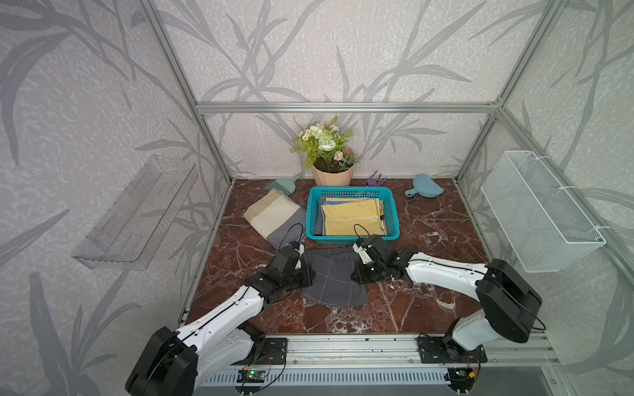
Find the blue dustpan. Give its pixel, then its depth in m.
(423, 185), 1.202 m
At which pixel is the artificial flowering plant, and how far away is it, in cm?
(322, 145), 91.4 cm
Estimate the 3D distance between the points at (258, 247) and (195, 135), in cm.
53.0
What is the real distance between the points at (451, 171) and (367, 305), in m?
0.819
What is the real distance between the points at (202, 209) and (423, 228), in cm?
96.2
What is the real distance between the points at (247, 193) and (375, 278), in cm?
74.4
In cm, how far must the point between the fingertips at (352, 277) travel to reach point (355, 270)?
5.1
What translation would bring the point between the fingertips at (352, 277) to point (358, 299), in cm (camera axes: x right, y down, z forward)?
1.7, 5.6, -5.0
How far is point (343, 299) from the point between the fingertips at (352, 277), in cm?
8.0
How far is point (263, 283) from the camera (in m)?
0.616
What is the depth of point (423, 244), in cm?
99.9
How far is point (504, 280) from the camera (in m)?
0.493
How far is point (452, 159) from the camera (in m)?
1.202
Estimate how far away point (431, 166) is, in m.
1.235
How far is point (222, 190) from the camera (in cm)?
124.1
